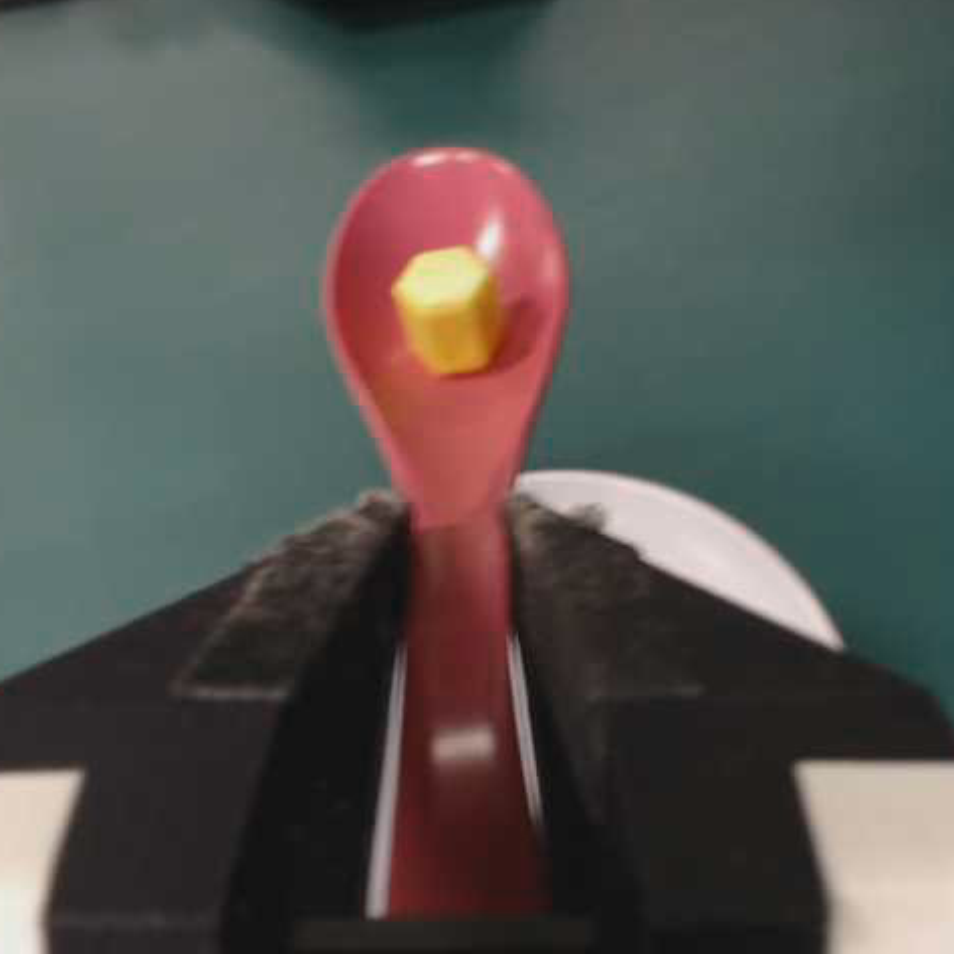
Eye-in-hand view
how wide would u say the block is
Answer in meters.

~0.014 m

For the bowl and the spoon, which is farther from the camera?

The bowl

